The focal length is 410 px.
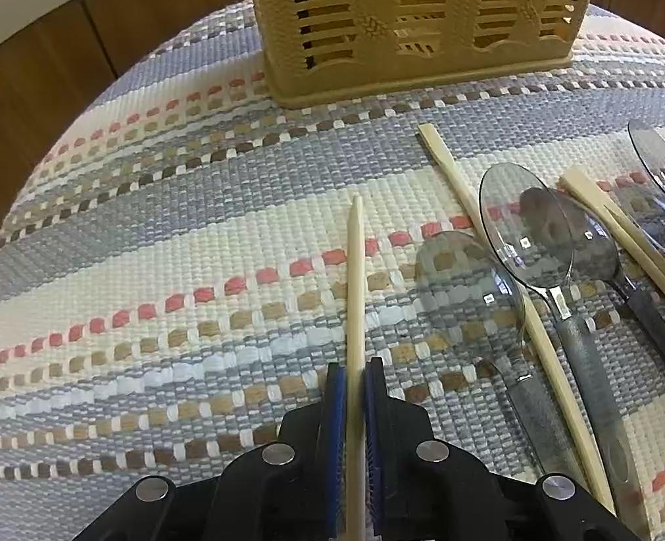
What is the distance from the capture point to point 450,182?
161mm

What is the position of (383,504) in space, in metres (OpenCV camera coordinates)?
(0.009, 0.044, 0.067)

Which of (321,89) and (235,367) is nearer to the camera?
(235,367)

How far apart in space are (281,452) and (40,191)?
21.3cm

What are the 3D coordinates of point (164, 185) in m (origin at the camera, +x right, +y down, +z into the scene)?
(-0.080, -0.040, 0.177)

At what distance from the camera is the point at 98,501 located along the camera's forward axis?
0.381ft

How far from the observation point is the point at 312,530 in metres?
0.065

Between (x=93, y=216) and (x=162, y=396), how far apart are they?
101mm

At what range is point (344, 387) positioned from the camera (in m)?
0.114

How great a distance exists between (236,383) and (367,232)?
2.90 inches

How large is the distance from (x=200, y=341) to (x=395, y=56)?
154 mm

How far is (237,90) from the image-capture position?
0.663 feet

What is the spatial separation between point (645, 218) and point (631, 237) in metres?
0.021

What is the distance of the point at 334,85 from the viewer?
18.4 centimetres

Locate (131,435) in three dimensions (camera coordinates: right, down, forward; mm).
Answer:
(-75, 60, 127)

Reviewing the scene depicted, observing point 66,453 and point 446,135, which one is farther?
point 446,135

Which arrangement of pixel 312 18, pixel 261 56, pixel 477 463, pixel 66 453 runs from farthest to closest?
pixel 261 56
pixel 312 18
pixel 66 453
pixel 477 463

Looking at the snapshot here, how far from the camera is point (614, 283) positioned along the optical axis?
13.2cm

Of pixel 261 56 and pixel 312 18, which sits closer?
pixel 312 18

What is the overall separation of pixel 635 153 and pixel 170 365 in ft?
0.789

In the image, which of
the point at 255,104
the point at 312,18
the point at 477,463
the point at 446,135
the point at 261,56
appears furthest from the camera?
the point at 261,56

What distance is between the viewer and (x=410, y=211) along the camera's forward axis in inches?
6.17

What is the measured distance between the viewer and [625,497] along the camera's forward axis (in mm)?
96
